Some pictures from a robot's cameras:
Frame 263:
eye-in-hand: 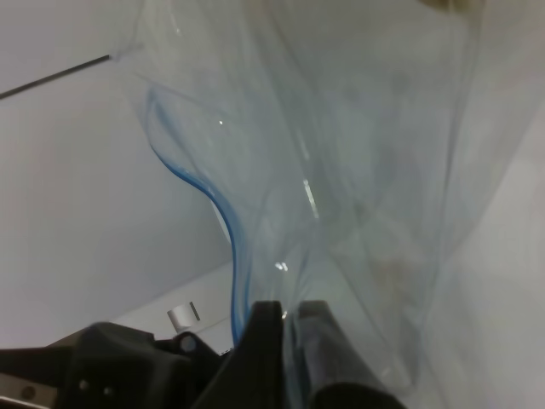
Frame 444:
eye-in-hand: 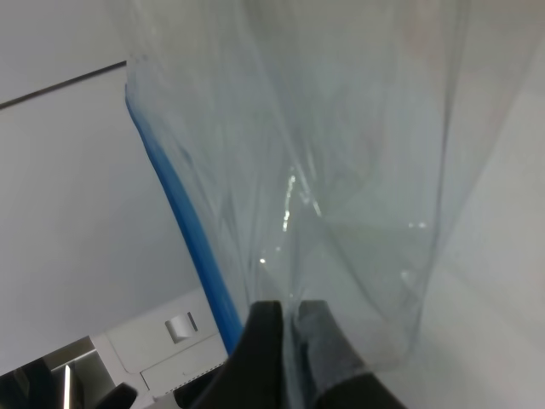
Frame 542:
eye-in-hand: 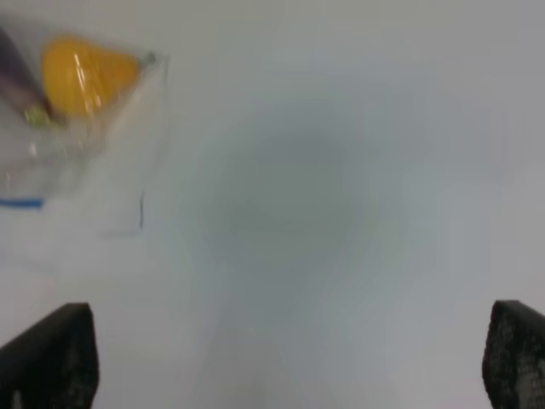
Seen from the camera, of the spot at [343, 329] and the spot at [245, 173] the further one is the spot at [245, 173].
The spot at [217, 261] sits 395 millimetres from the camera.
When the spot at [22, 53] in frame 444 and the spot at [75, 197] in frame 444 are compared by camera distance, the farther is the spot at [75, 197] in frame 444.
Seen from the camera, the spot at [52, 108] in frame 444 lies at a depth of 482 millimetres.
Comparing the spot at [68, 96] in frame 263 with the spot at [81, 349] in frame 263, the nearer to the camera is the spot at [81, 349] in frame 263.
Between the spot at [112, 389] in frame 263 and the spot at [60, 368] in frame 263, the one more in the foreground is the spot at [60, 368] in frame 263.
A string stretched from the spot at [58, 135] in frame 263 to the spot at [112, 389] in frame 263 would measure 435 millimetres.
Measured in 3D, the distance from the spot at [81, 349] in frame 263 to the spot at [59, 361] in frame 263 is 8 millimetres.
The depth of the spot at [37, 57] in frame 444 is 459 millimetres.
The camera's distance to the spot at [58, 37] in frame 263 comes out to 457 millimetres.
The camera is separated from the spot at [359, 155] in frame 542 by 442 millimetres.
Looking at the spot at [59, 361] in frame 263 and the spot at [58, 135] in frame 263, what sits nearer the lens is the spot at [59, 361] in frame 263.
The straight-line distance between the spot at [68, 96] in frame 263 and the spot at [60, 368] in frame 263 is 441 millimetres.
